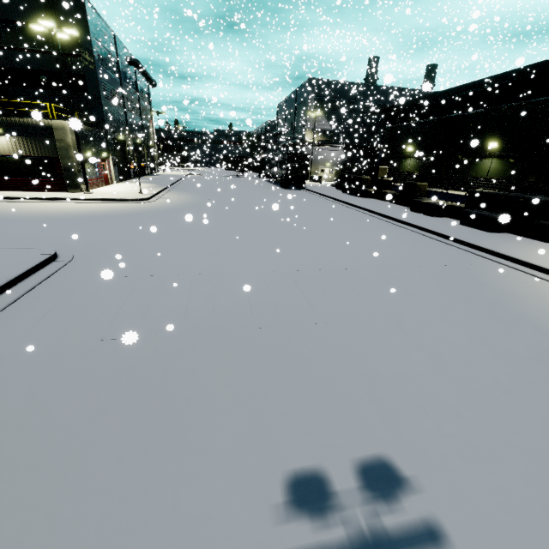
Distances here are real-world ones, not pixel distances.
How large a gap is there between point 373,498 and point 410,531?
366mm

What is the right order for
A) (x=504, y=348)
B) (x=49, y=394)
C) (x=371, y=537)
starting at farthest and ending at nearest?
(x=504, y=348) > (x=49, y=394) > (x=371, y=537)

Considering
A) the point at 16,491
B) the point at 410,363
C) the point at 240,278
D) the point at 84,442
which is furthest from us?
the point at 240,278

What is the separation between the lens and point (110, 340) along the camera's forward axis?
16.2 feet

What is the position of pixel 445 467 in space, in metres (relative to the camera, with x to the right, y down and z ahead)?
(1.94, 2.18, 3.11)

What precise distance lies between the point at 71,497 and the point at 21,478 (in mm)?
633

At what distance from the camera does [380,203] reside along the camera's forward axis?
22391 mm

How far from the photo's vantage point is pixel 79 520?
2.51 metres

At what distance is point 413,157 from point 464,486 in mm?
26818

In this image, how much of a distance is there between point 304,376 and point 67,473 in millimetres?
3062

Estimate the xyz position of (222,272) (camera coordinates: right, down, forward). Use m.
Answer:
(-1.54, -0.06, 8.16)

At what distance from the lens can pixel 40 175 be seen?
810 inches

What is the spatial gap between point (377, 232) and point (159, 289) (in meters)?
11.1

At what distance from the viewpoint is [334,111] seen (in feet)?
147

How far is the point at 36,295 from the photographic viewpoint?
6387mm

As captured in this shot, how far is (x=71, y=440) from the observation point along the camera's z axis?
3.21 meters

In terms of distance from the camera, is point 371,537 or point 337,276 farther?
point 337,276

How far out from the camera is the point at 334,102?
44.5 metres

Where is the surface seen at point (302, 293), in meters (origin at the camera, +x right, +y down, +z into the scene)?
(0.72, 0.50, 7.06)

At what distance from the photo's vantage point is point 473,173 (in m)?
18.6

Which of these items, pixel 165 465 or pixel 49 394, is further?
pixel 49 394

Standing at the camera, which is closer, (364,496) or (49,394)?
(364,496)

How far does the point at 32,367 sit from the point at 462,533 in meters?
5.85
